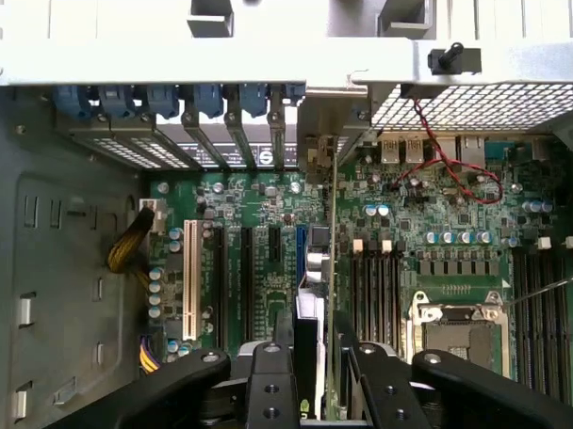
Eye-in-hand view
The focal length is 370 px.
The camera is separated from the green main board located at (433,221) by 0.281 m.
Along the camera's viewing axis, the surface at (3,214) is 0.143 m out.
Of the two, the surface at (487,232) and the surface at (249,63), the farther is the surface at (487,232).
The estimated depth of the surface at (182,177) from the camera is 0.281 m.
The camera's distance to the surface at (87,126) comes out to 0.173 m.
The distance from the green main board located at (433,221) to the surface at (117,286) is 0.231 m.
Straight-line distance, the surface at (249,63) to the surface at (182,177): 0.164 m.
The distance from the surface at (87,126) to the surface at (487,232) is 0.268 m.
